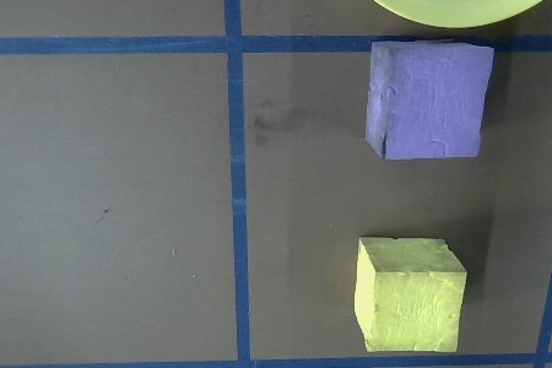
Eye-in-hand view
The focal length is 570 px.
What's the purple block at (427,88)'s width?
0.069 metres

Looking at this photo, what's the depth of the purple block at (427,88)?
0.316 metres

